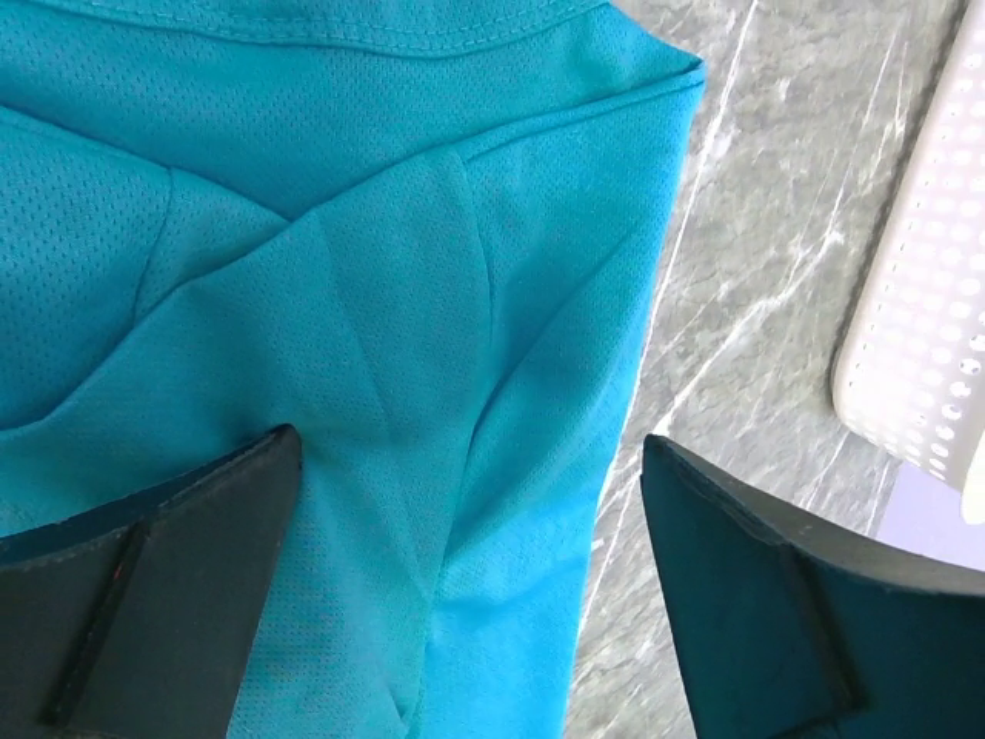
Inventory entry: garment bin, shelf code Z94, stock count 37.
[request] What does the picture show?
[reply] A gripper's two dark fingers are over a folded teal fabric item on a grey marbled surface, with a white perforated plastic object at the right.
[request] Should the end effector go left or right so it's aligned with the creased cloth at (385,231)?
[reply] Left.
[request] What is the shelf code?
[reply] Z94
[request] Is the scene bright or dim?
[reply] The scene is brightly lit, though the gripper fingers look dark.
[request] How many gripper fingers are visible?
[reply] Two
